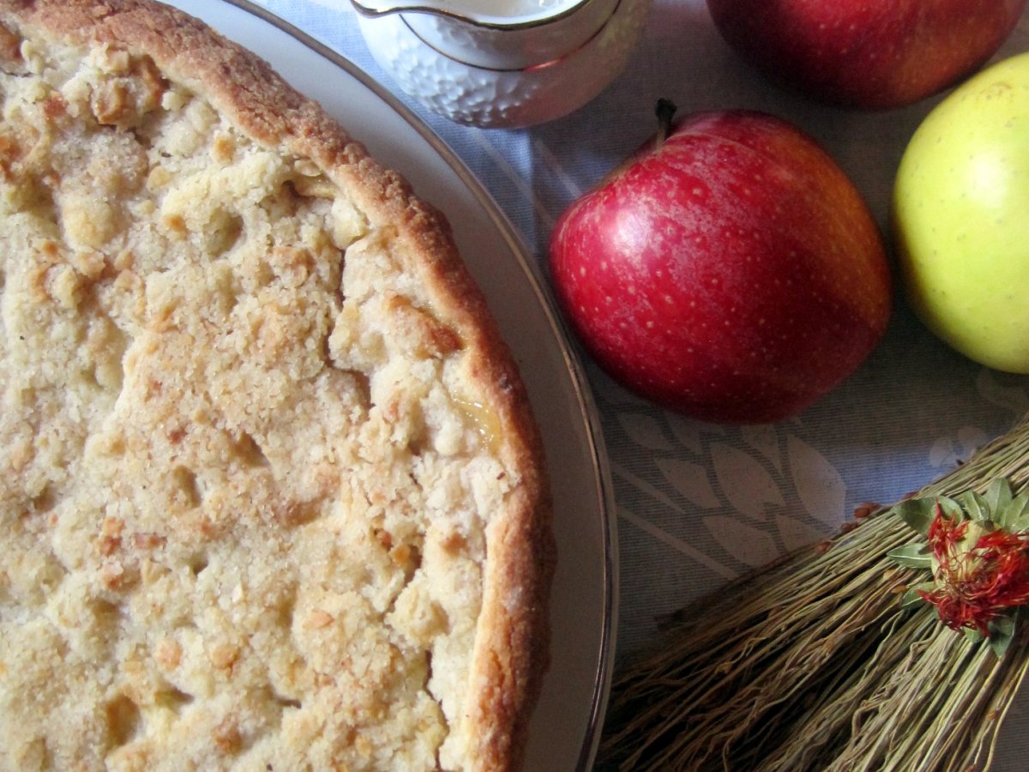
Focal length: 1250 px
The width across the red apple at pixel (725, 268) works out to 0.077 m.
